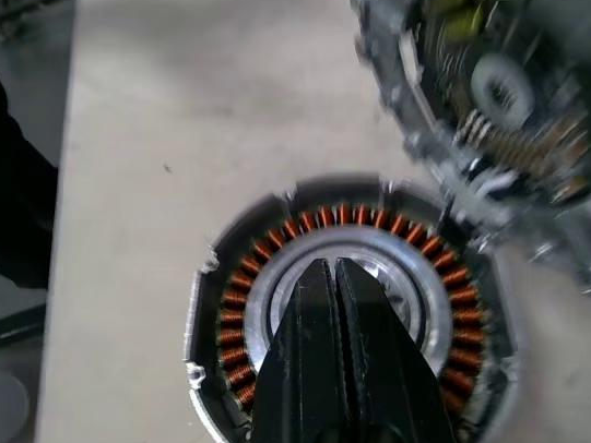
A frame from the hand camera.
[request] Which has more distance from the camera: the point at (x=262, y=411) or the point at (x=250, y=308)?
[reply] the point at (x=250, y=308)
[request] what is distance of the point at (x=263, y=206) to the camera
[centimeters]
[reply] 13.7 cm
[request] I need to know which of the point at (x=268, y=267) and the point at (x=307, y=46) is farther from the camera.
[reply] the point at (x=307, y=46)
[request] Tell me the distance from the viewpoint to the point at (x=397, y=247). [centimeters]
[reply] 12.7 cm
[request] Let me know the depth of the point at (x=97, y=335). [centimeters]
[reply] 15.3 cm
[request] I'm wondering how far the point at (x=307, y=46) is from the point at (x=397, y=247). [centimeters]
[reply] 13.4 cm
